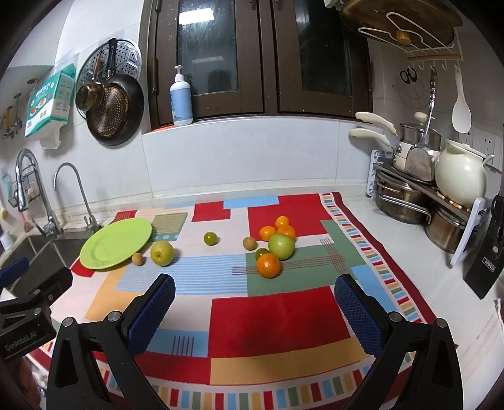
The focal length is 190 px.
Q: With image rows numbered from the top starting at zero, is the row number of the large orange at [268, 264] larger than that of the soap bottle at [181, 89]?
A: Yes.
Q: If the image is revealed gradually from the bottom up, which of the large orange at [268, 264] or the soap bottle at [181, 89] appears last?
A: The soap bottle.
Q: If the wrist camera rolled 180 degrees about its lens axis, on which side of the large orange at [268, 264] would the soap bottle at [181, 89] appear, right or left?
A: Right.
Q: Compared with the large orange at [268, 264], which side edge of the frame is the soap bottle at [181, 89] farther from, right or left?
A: Right.
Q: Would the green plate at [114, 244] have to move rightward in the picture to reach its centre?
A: Yes.
